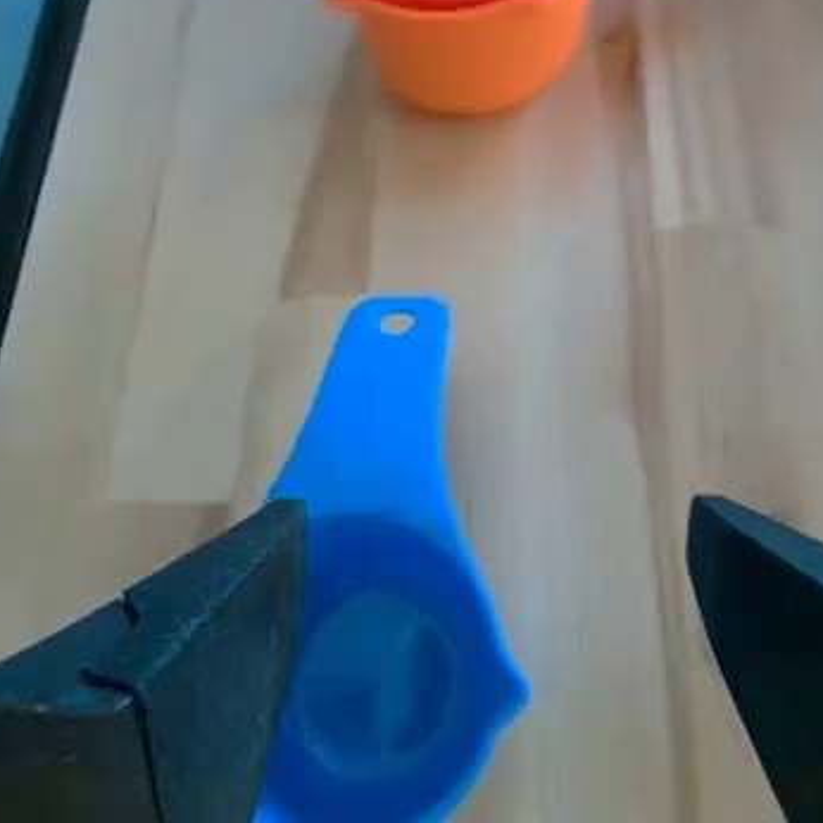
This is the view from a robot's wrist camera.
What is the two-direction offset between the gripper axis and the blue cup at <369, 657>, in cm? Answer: It's 2.7 centimetres to the left and 7.7 centimetres down.
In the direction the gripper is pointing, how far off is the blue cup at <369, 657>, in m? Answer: Estimated 0.066 metres.
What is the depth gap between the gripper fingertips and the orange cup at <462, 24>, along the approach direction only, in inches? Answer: About 6.1 inches.
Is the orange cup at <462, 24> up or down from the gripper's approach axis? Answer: It's up.
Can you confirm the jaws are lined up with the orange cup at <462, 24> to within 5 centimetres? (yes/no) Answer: no
